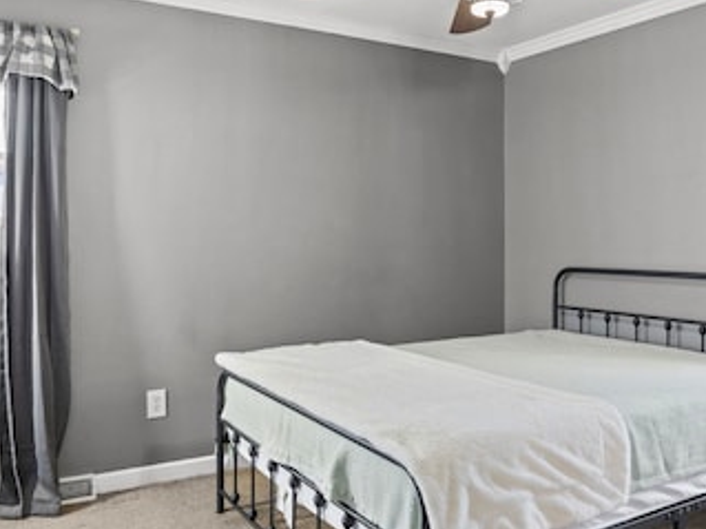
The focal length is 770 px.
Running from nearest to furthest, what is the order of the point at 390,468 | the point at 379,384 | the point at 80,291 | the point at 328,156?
the point at 390,468 → the point at 379,384 → the point at 80,291 → the point at 328,156

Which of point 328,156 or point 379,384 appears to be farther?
point 328,156

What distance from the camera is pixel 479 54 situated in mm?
4856

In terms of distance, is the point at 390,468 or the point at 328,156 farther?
the point at 328,156

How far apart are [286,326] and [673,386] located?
2140 millimetres

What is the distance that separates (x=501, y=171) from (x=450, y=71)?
734mm

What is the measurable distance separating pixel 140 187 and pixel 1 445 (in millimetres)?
1333

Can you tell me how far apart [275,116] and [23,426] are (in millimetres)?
1977

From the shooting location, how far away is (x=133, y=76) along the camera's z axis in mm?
3760

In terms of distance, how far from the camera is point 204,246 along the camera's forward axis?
3986mm

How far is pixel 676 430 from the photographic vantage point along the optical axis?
2559mm

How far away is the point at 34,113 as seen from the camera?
135 inches

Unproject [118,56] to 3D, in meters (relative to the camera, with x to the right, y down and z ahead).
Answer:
(-1.14, -1.01, 3.72)

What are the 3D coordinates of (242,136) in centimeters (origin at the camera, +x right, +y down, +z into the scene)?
(-59, -69, 407)

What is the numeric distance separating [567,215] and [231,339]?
2.10 meters

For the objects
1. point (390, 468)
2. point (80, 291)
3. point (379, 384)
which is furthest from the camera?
point (80, 291)

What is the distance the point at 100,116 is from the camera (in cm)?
368

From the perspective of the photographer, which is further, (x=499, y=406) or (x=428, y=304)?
(x=428, y=304)

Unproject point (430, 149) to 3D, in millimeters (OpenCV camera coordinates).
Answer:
(481, -716, 4708)

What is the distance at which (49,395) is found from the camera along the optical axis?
3469 millimetres

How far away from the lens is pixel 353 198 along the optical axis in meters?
4.45

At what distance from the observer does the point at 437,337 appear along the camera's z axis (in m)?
4.79

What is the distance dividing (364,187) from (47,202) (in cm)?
177
